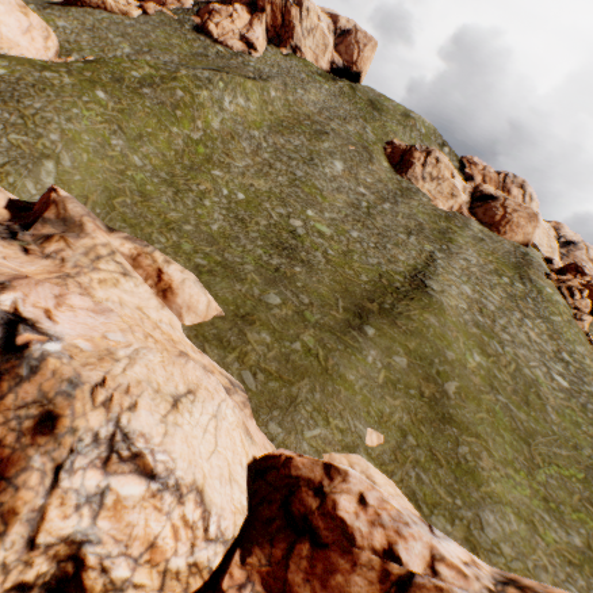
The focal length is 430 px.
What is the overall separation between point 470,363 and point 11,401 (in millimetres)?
27308

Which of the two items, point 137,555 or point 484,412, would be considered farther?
point 484,412

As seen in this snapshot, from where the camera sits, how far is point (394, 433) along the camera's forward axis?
2229 cm

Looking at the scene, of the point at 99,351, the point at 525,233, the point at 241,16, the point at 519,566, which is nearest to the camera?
the point at 99,351

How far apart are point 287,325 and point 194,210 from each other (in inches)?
546

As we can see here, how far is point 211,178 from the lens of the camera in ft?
127

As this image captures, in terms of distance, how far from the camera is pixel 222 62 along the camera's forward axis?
6554cm

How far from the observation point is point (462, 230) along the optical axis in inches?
2091

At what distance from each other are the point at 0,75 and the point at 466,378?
130 ft

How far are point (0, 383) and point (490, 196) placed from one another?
65.4 m

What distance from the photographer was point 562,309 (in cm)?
4642

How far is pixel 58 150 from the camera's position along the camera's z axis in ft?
91.0

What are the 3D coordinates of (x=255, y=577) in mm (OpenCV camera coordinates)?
(-1043, 6869, 11383)

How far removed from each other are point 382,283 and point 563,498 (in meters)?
17.6

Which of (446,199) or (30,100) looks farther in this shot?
(446,199)

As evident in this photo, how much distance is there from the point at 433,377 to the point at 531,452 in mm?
6338

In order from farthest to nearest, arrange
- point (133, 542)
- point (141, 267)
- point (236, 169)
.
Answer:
point (236, 169) → point (141, 267) → point (133, 542)

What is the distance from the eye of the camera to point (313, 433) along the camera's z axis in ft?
65.2

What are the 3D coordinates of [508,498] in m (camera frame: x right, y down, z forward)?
(9.84, 9.29, 21.51)

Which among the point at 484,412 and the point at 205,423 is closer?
the point at 205,423

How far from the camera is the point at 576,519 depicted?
889 inches

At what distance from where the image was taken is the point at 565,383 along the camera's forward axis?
35418 millimetres

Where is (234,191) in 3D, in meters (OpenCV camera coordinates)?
(-5.72, -9.82, 39.11)
